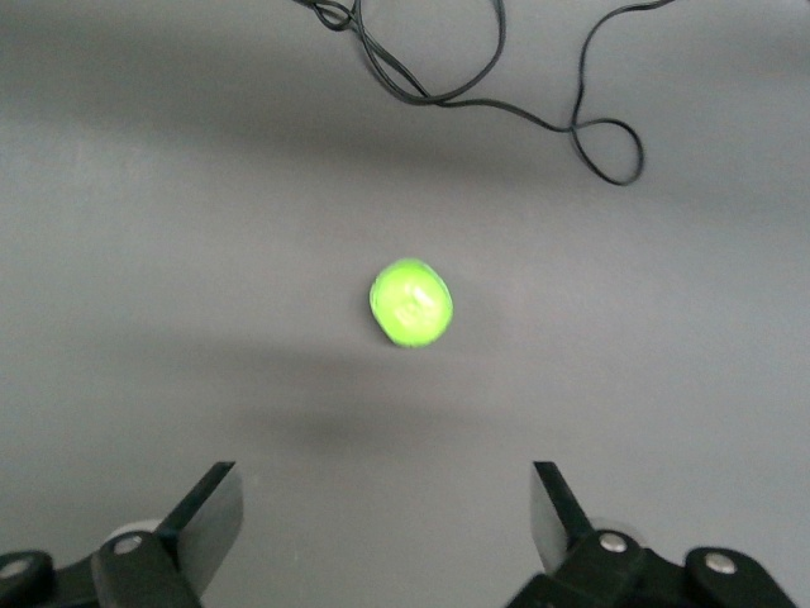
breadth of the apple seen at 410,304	0.071 m
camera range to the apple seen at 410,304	0.386 m
